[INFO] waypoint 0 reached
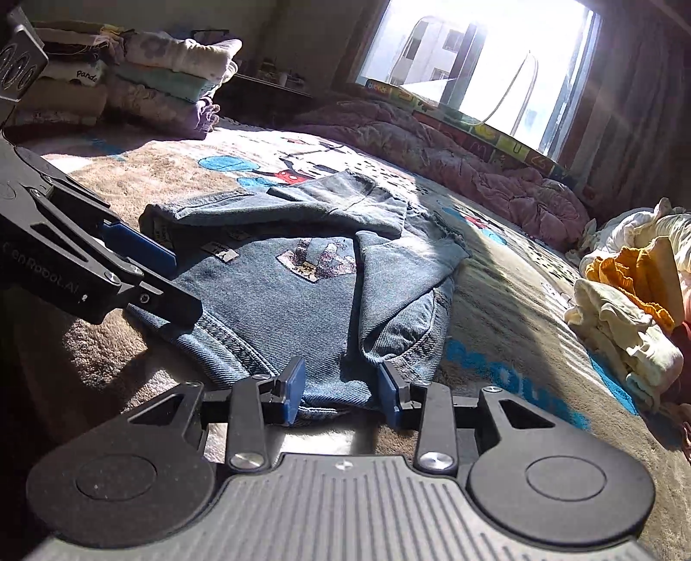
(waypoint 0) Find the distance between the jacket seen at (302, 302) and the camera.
Around 20.1 centimetres

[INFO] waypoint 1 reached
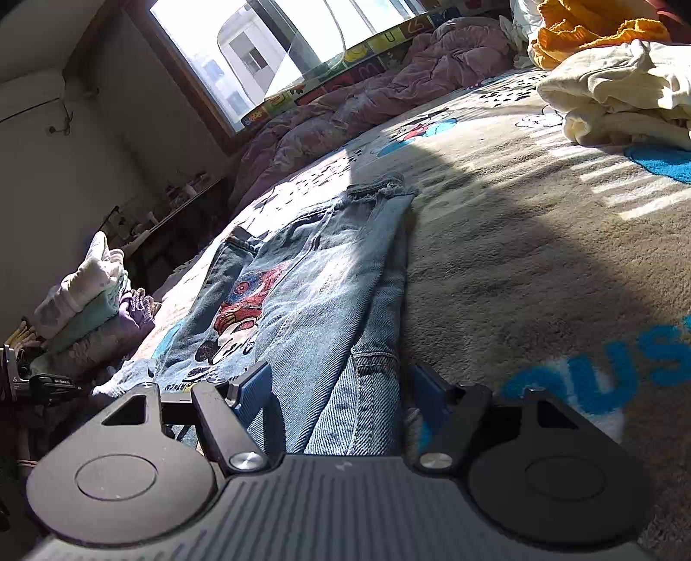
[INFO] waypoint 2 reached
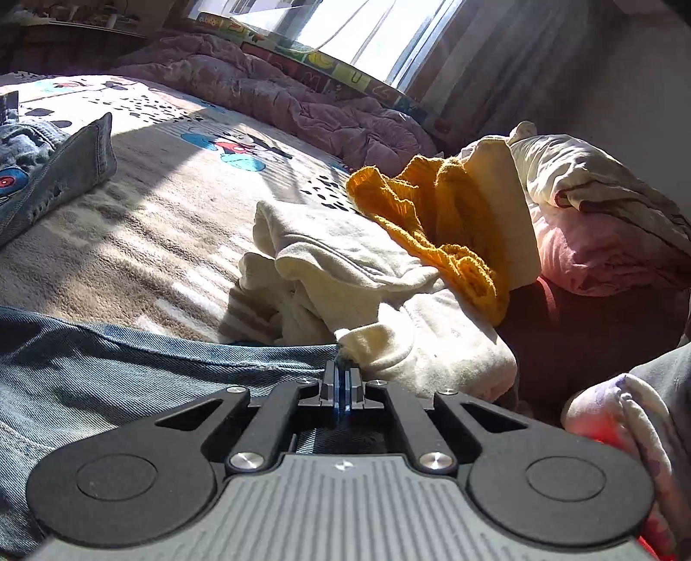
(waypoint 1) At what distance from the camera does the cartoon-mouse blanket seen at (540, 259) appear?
Around 15.6 centimetres

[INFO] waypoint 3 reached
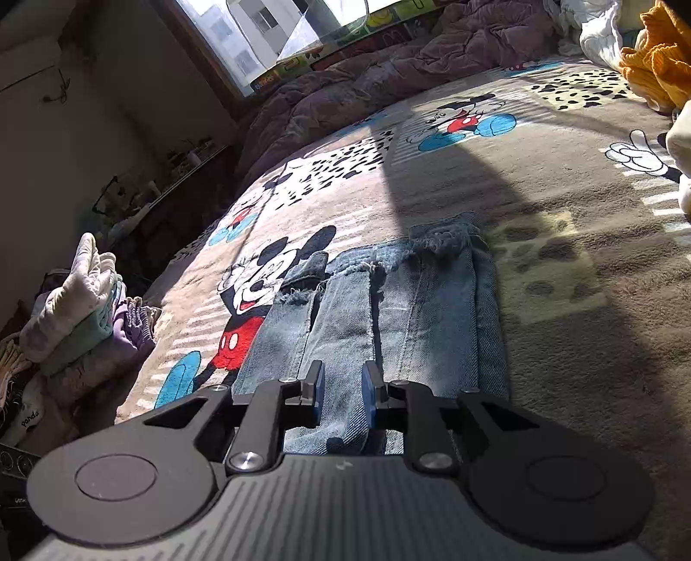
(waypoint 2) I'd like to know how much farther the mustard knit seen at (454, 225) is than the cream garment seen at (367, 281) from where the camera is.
Around 11.9 centimetres

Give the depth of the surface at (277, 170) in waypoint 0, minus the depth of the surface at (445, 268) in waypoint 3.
25.4 centimetres

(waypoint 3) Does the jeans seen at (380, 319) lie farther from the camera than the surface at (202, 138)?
No

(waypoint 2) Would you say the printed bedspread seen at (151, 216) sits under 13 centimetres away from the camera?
No

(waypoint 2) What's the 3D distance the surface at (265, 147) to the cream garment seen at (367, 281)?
Around 66.1 centimetres

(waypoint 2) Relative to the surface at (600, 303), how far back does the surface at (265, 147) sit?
Around 41.0 centimetres

